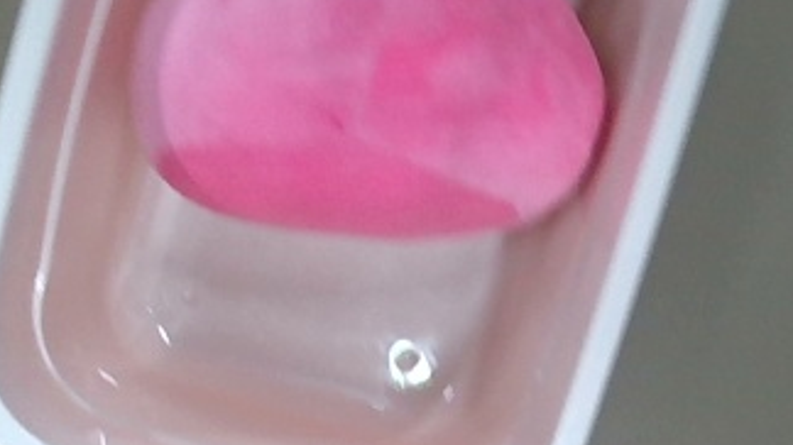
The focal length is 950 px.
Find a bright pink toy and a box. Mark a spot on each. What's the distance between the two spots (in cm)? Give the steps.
Bright pink toy: pixel (365, 62), depth ≈ 33.6 cm
Box: pixel (361, 404), depth ≈ 47.0 cm
Offset across the image ≈ 13.6 cm
Depth offset = 47.0 - 33.6 = 13.4 cm
Distance = √(offset across the image² + depth offset²) = √(13.6² + 13.4²) = 19.1 cm
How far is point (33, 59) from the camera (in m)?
0.33
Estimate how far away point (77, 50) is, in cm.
35.1
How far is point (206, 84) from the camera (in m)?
0.34
